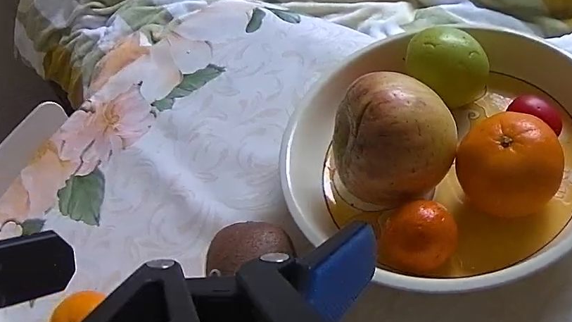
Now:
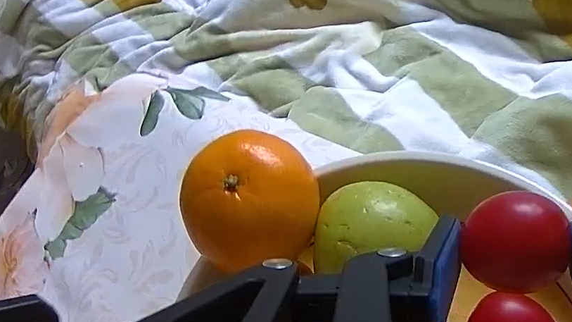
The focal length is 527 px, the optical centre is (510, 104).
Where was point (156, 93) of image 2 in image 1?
[256, 9]
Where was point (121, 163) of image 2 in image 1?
[228, 49]
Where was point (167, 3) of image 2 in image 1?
out of view
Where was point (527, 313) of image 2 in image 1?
[543, 105]
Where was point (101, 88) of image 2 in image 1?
[155, 41]
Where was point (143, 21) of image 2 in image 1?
out of view
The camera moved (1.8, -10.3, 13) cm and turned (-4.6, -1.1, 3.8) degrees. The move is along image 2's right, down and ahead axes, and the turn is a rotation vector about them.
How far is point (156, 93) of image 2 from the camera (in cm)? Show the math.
In image 1: (256, 9)
Lens distortion: too large to triangulate
Depth ≈ 31.8 cm
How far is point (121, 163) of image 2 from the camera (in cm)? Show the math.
In image 1: (228, 49)
Lens distortion: too large to triangulate
Depth ≈ 27.6 cm
